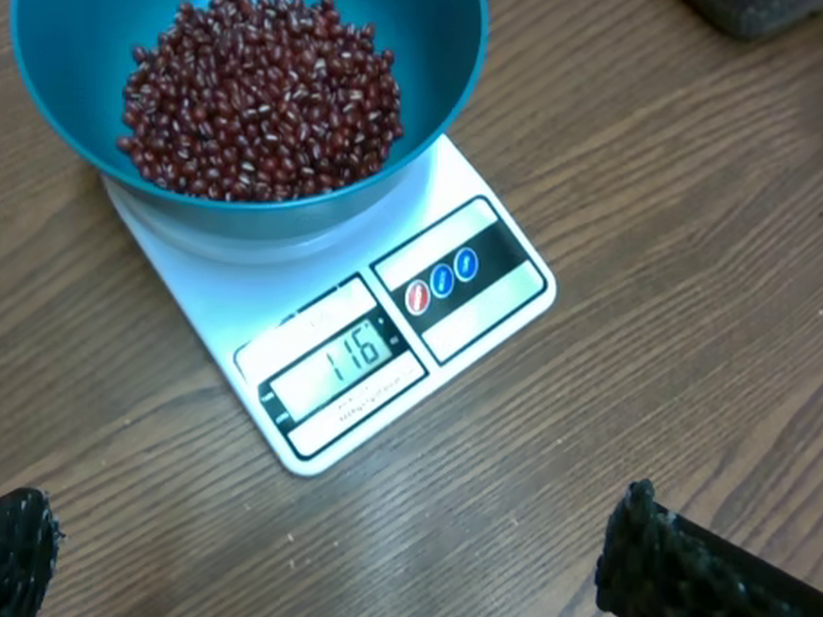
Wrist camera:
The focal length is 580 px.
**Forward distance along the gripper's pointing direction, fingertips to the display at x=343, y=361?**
It's 14.9 centimetres.

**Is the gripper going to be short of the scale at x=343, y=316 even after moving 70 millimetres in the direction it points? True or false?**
true

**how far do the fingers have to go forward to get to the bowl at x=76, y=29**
Around 18.2 centimetres to go.

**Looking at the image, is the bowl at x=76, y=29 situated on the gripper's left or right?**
The bowl at x=76, y=29? left.

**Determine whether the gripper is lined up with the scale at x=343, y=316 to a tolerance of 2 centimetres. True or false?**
false

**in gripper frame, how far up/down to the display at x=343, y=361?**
Go 5.6 centimetres down.

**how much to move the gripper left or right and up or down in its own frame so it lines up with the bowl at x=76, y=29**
The alignment correction needed for the bowl at x=76, y=29 in gripper coordinates is 10.3 centimetres left and 7.4 centimetres up.

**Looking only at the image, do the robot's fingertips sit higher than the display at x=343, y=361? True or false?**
False.

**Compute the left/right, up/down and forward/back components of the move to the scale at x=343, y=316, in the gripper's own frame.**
Move the gripper 0.2 centimetres right, 4.0 centimetres down and 16.1 centimetres forward.

